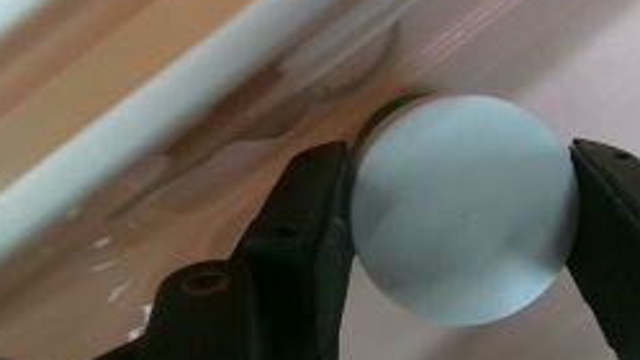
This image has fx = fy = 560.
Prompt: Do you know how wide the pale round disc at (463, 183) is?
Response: The pale round disc at (463, 183) has a width of 3.8 centimetres.

